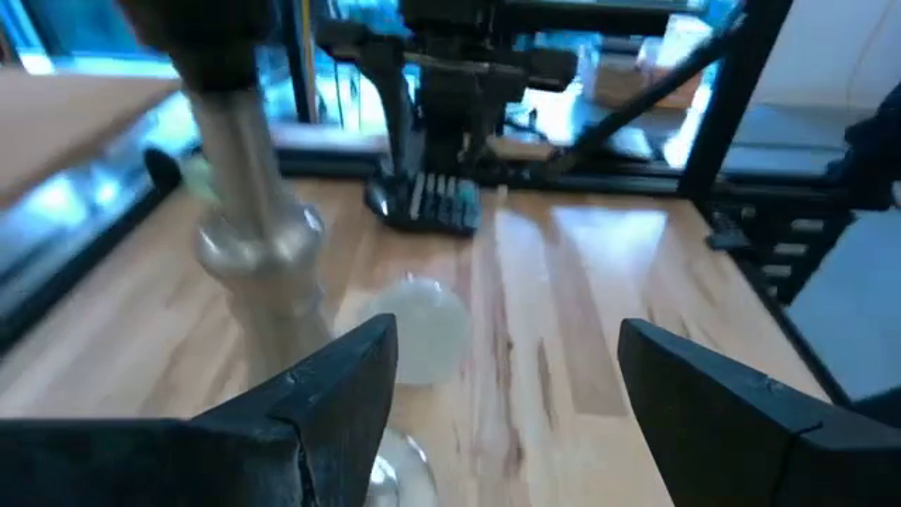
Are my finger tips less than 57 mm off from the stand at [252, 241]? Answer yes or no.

no

